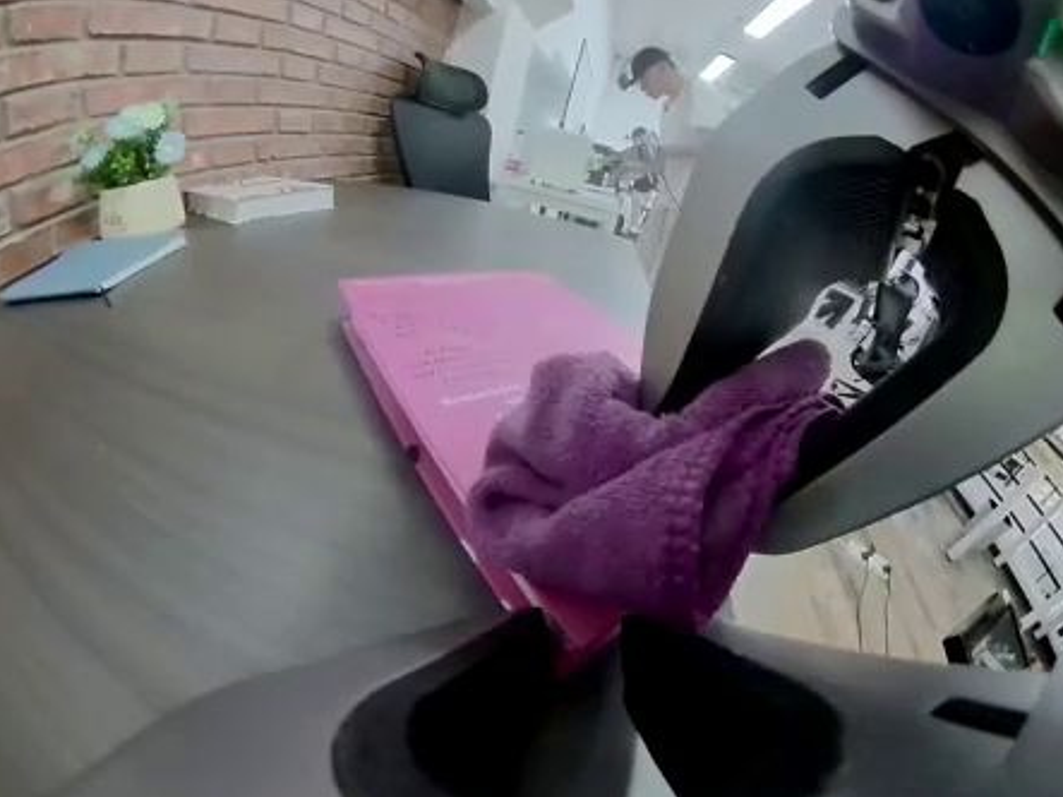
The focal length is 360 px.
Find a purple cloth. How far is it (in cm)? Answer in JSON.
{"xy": [625, 507], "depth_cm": 7.7}
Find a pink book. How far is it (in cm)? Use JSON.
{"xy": [449, 349], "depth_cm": 16.4}
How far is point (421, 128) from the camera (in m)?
0.852
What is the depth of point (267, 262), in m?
0.268
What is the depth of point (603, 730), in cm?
9.1
